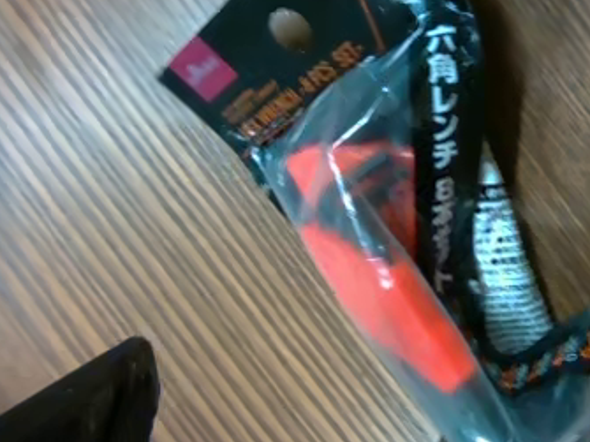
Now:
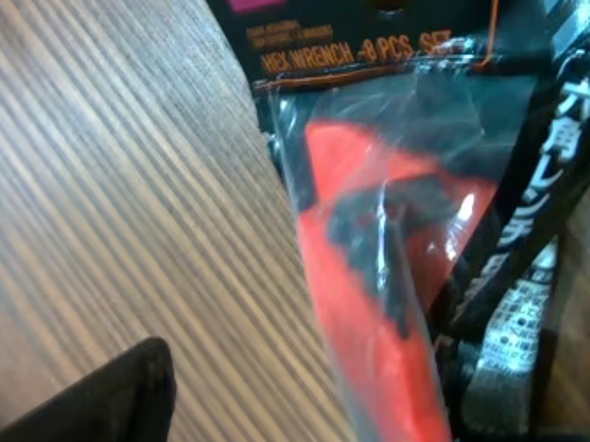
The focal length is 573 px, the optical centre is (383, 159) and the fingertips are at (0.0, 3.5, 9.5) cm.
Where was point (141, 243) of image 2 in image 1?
[148, 249]
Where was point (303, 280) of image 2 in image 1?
[295, 276]
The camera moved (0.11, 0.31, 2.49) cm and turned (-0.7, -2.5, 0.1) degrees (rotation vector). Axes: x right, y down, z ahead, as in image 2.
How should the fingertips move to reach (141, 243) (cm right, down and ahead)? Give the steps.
In image 1: (148, 249)
Lens distortion: small
Without the rotation = (148, 249) rotated by (0.7, 2.5, -0.1) degrees = (177, 241)
Disparity in x = 177 − 141 = 36 px
Pixels from centre = 177 − 383 = -206 px
Depth = (focal length × move right − pixels from centre × move ahead) / disparity = (573 × 0.11 − (-206) × 2.49) / 36 = (63.03 − (-512.94)) / 36 = 575.97 / 36 = 16.0 cm
Right of the camera = (x − centre x) × depth / focal length = (141 − 383) × 16.0 / 573 = -6.8 cm
Down from the camera = (y − centre y) × depth / focal length = (243 − 159) × 16.0 / 573 = 2.3 cm
Offset = (right, down, depth) − fingertips = (-6.8, 2.3, 16.0) − (0.0, 3.5, 9.5) = (-6.8, -1.2, 6.5) cm
Would closing now pinch that exact spot? no
